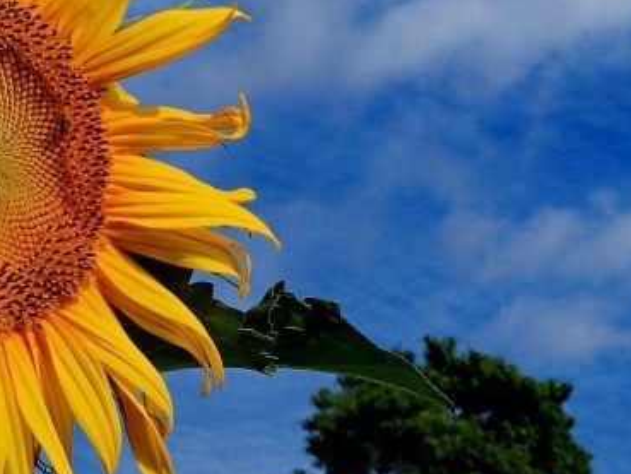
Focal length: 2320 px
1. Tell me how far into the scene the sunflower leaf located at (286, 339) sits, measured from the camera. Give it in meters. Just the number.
0.79
